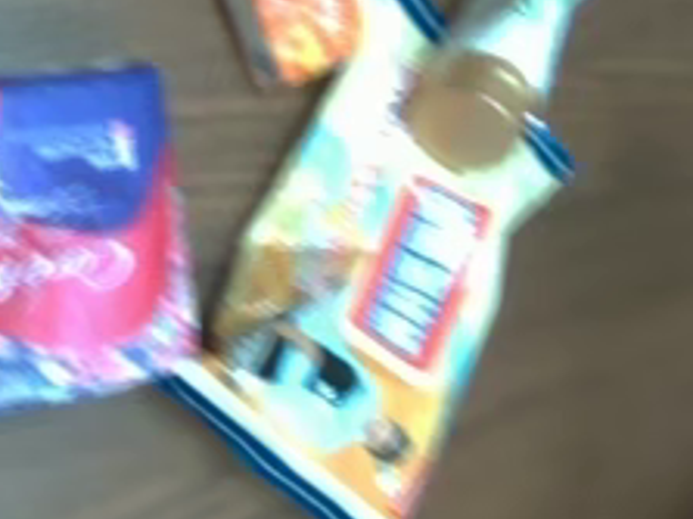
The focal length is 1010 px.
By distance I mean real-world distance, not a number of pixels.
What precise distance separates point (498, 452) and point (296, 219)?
0.165m

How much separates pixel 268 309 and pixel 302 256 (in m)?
0.036

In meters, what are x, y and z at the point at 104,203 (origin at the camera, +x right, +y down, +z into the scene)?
(-0.088, -0.020, 0.359)

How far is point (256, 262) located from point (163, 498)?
0.359ft

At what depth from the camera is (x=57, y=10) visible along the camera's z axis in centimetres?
41.0

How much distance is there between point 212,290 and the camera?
0.446m

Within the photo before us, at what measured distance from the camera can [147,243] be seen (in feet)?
1.210

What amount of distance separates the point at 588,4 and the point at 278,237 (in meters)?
0.229

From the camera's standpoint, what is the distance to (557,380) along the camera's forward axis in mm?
547

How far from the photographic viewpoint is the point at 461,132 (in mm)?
452

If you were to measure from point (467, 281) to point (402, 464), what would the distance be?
0.087 m

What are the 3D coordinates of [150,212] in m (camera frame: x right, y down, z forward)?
(-0.073, -0.017, 0.371)

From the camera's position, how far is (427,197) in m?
0.471

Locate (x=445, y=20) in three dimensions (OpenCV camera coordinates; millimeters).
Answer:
(45, -117, 515)

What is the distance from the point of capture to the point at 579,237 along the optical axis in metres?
0.556

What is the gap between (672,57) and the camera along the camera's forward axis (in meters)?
0.595

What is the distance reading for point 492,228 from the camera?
0.482 meters
